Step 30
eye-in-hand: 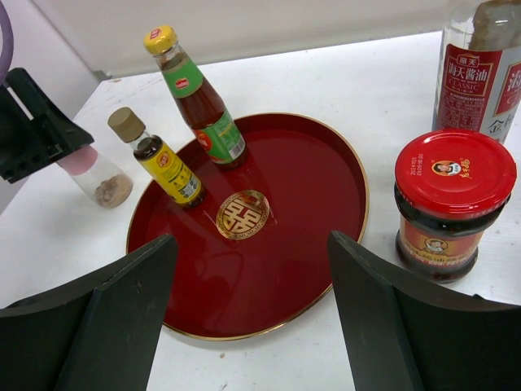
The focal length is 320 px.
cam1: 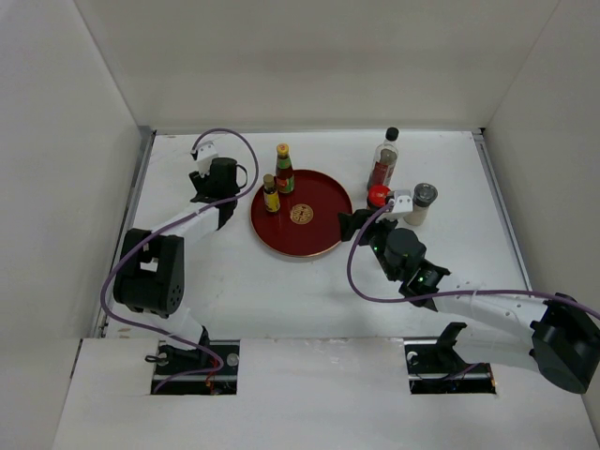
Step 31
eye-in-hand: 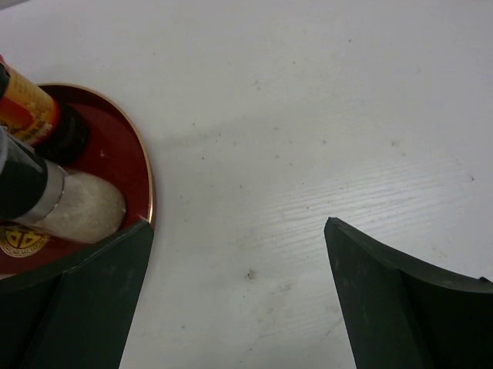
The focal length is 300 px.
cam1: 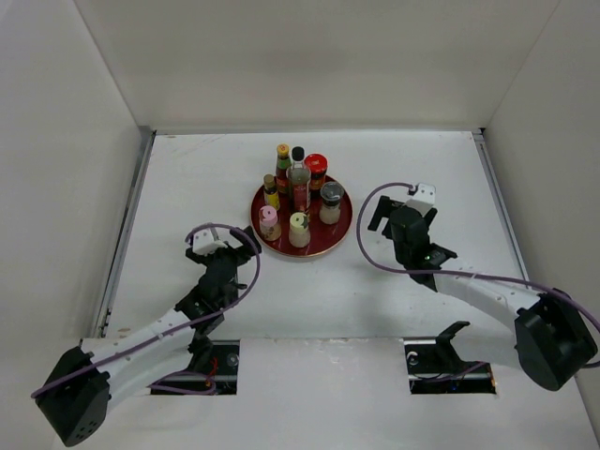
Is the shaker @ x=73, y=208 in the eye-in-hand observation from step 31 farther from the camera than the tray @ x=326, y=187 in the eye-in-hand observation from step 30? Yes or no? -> No.
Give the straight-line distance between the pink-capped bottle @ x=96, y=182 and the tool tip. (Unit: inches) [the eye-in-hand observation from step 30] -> 15.2 in.
